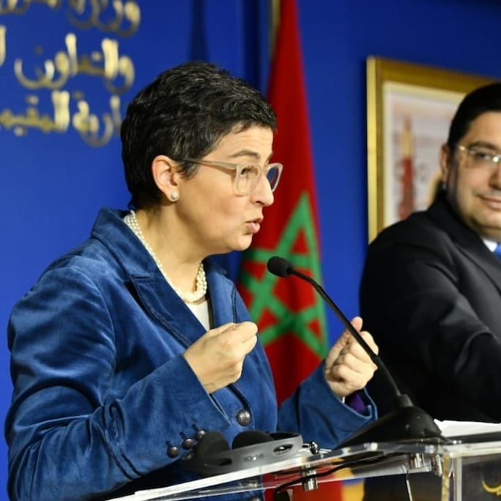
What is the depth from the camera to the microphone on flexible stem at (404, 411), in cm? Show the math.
Edge pixels: (269, 259), (421, 440)
Real span across the view ≈ 25.5 cm
Span in the image = √((421 − 269)² + (440 − 259)²) = 236 px
Focal length ≈ 2190 px
Depth = focal length × real span ÷ span in the image = 2190 × 25.5 ÷ 236 = 236.6 cm
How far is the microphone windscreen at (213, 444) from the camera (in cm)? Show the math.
Edge pixels: (193, 451), (228, 443)
Real span across the view ≈ 3.9 cm
Span in the image = √((228 − 193)² + (451 − 443)²) = 36 px
Depth = focal length × real span ÷ span in the image = 2190 × 3.9 ÷ 36 = 237.2 cm
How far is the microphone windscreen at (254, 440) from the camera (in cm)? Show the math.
Edge pixels: (231, 445), (272, 437)
Real span across the view ≈ 4.5 cm
Span in the image = √((272 − 231)² + (445 − 437)²) = 42 px
Depth = focal length × real span ÷ span in the image = 2190 × 4.5 ÷ 42 = 234.6 cm
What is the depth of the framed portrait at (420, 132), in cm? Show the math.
Edge pixels: (370, 56), (370, 241)
Real span across the view ≈ 35.6 cm
Span in the image = 241 − 56 = 185 px
Depth = focal length × real span ÷ span in the image = 2190 × 35.6 ÷ 185 = 421.4 cm
